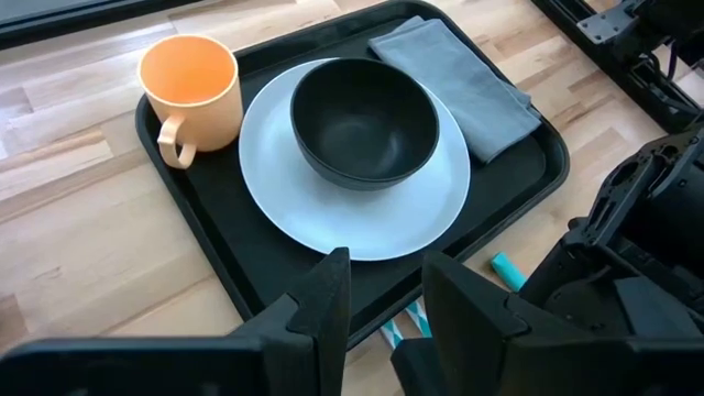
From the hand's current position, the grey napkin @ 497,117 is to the right.
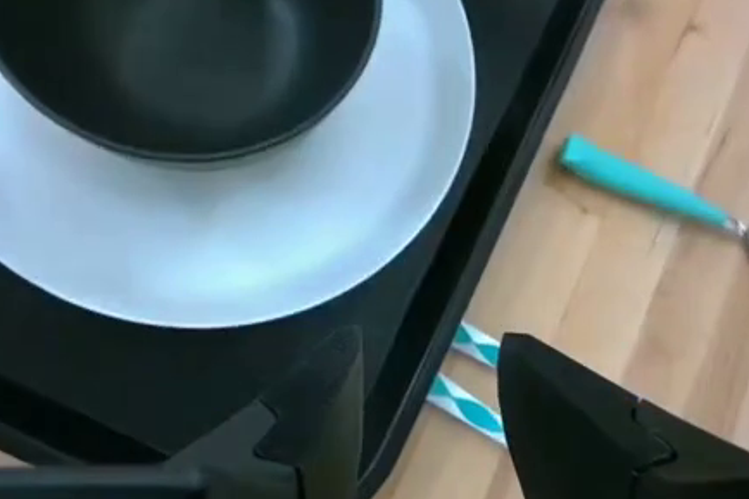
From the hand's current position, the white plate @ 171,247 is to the left.
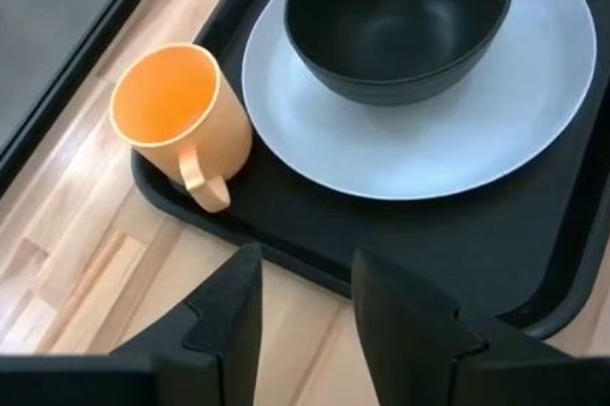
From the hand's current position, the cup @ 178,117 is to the left.
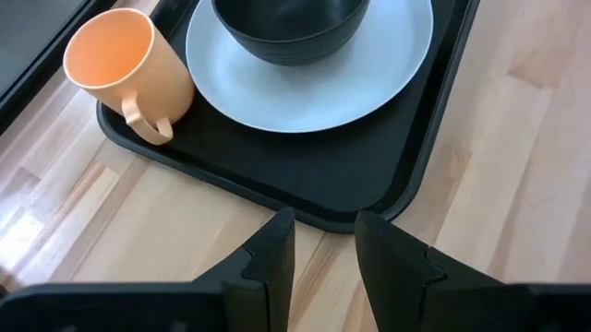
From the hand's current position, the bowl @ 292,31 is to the left.
